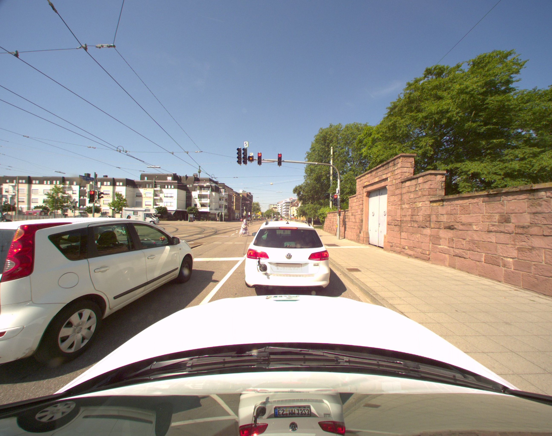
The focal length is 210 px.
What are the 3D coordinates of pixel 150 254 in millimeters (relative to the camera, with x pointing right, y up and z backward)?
(-2238, -645, -3568)

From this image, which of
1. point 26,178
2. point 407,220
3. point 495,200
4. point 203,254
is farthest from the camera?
point 26,178

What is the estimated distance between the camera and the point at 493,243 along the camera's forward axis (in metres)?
4.53

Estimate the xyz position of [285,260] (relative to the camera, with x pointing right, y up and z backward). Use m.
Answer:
(0.10, -0.77, -3.71)

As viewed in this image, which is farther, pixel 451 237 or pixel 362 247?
pixel 362 247

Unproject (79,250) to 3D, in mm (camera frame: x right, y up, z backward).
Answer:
(-2320, -383, -2396)

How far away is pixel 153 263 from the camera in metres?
3.64

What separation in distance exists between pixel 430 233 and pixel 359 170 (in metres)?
17.7

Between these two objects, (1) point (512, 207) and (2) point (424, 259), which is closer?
(1) point (512, 207)

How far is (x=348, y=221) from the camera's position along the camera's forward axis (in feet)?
47.6

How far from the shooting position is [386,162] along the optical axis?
9017 mm

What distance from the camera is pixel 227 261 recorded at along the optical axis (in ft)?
23.1

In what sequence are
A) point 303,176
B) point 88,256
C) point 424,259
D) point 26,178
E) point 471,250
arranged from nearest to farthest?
point 88,256 < point 471,250 < point 424,259 < point 303,176 < point 26,178

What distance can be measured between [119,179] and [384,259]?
76.5m

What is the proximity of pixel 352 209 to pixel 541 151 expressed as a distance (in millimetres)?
10236

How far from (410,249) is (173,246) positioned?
7.58m

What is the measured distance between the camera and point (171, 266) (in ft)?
13.7

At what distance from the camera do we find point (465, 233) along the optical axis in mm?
5241

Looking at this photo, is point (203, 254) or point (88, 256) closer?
point (88, 256)

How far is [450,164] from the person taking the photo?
1167cm

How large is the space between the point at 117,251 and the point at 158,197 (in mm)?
71052

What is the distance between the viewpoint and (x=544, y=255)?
11.9ft

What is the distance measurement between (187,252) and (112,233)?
5.87 feet
